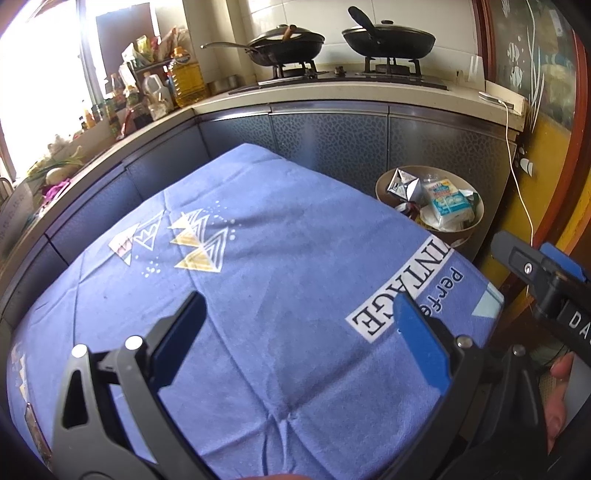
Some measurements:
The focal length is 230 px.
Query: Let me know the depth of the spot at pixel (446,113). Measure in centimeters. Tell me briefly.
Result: Its depth is about 41.9 centimetres.
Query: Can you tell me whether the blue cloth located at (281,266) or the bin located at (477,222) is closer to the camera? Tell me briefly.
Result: The nearer one is the blue cloth.
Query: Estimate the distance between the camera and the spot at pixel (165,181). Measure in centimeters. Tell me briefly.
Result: Approximately 78.0 centimetres.
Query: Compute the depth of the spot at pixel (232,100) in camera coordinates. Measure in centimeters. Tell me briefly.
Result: I'd say 67.7 centimetres.
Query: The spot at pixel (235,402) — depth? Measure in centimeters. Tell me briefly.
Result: It's roughly 15.8 centimetres from the lens.
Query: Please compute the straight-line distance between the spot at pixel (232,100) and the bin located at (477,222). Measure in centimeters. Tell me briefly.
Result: I'd say 79.5 centimetres.
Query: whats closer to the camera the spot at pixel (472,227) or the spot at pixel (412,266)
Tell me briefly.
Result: The spot at pixel (412,266) is in front.
